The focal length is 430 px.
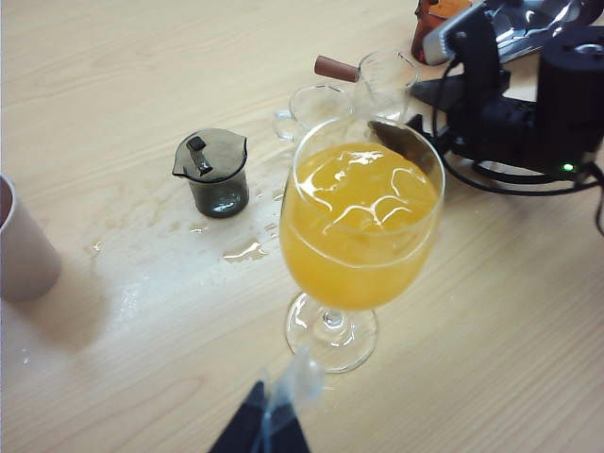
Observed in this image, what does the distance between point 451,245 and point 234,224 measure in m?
0.201

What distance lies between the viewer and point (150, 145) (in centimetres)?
44.2

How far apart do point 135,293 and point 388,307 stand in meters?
0.211

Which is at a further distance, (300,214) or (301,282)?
(301,282)

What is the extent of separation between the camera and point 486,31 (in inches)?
13.75

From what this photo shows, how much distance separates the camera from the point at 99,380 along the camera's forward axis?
32.1 cm

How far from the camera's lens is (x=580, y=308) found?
0.365m

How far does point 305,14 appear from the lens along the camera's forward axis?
56.9cm

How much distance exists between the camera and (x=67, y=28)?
1.757 feet

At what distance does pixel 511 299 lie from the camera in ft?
1.203

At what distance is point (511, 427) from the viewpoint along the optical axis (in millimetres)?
315

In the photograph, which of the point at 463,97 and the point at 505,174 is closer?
the point at 463,97

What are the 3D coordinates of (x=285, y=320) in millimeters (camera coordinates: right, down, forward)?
(-20, 76, 350)

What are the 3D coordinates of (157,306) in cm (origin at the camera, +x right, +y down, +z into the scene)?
(-12.5, 6.5, 35.3)

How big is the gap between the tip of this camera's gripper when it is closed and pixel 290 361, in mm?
248

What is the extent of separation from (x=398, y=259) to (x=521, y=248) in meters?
0.266

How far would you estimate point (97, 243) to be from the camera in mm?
381

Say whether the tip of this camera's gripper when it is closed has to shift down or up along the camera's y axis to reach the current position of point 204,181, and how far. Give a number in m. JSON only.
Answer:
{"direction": "up", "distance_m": 0.075}

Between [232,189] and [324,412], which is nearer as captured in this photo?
[324,412]

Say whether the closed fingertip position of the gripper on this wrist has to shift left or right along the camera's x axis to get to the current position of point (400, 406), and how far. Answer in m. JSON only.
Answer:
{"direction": "right", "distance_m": 0.076}

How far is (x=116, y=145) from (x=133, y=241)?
118 mm

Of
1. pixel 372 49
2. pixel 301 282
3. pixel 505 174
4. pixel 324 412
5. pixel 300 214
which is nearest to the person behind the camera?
pixel 300 214

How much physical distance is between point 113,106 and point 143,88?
4.0 centimetres

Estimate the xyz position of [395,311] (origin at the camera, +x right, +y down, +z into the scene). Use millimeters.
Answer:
(72, 70, 357)

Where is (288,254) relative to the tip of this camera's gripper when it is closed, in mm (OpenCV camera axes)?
(-1, -25, 111)

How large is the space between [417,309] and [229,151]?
21.3 centimetres

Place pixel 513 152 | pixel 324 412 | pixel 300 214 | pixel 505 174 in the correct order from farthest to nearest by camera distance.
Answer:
pixel 505 174, pixel 513 152, pixel 324 412, pixel 300 214
